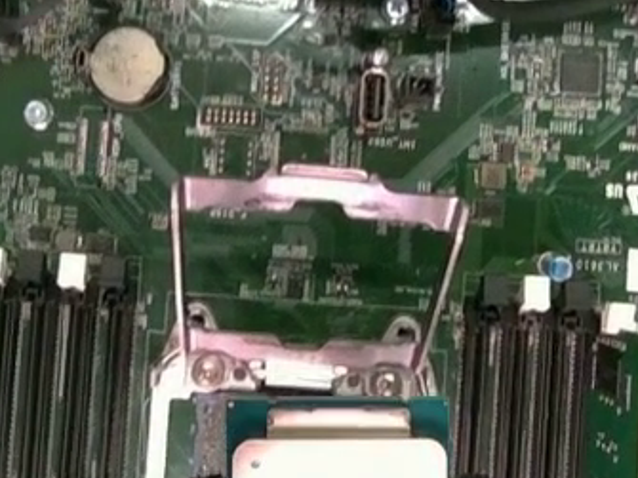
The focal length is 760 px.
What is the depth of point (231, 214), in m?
0.205
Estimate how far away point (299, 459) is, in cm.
14.8
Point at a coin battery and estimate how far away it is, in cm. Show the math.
Position in the image: (124, 65)
Edge pixels: (100, 92), (155, 37)
Size in the image = √((155 − 100)² + (92 − 37)²) = 78 px
Physical size ≈ 2.1 cm
Distance = focal length × physical size ÷ size in the image = 760 × 2.1 ÷ 78 = 20.5 cm
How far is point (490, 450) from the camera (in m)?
0.201
